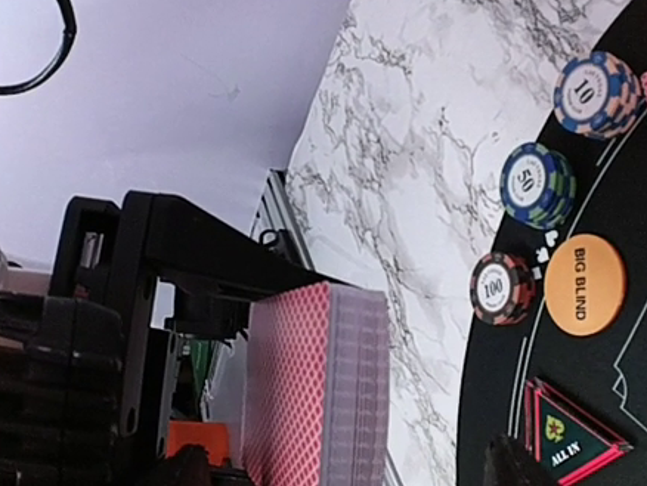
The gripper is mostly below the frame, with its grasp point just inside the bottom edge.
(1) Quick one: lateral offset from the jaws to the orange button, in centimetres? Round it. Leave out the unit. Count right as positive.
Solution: 11
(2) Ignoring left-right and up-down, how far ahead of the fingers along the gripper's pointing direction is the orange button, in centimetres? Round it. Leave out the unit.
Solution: 12
